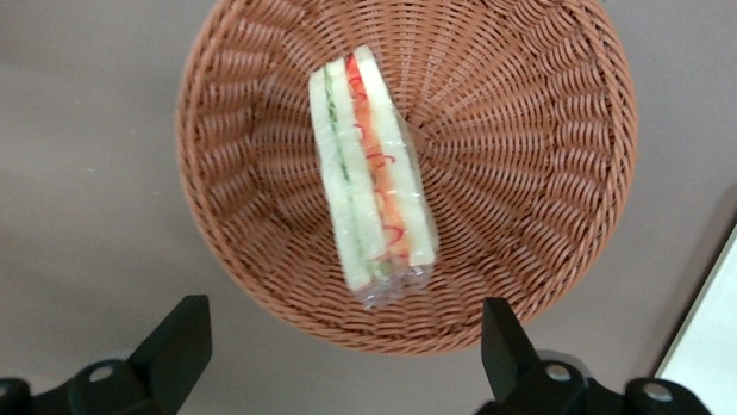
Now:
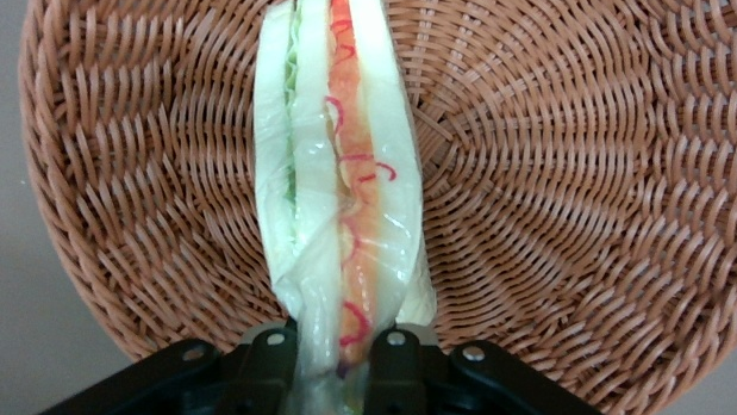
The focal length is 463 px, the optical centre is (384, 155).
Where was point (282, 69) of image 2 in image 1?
[326, 110]
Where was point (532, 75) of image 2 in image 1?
[473, 94]
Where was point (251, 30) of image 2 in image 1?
[300, 83]
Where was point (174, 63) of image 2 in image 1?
[253, 107]
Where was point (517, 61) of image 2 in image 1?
[462, 87]
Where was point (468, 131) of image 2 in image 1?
[438, 132]
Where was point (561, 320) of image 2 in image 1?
[513, 246]
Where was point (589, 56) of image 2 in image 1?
[506, 79]
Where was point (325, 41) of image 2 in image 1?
[348, 91]
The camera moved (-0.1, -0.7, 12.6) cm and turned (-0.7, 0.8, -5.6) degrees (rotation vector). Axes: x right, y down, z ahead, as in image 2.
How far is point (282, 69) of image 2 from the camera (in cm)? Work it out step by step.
In image 1: (326, 110)
Lens distortion: small
Corrected for the turn = (326, 110) rotated by (0.7, -0.8, 5.6) degrees = (324, 98)
Parallax in x = 324 − 282 = 42 px
Pixels from centre = 324 − 384 = -60 px
Depth = (focal length × move right − pixels from centre × move ahead) ÷ parallax = (463 × (-0.1) − (-60) × 12.6) ÷ 42 = (-46.3 − (-756)) ÷ 42 = 709.7 ÷ 42 = 16.9 cm
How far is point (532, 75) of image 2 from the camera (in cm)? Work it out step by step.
In image 1: (473, 94)
Lens distortion: small
Corrected for the turn = (473, 94) rotated by (0.7, -0.8, 5.6) degrees = (472, 97)
Parallax in x = 472 − 532 = -60 px
Pixels from centre = 472 − 384 = 88 px
Depth = (focal length × move right − pixels from centre × move ahead) ÷ parallax = (463 × (-0.1) − 88 × 12.6) ÷ (-60) = (-46.3 − 1108.8) ÷ (-60) = -1155.1 ÷ (-60) = 19.3 cm
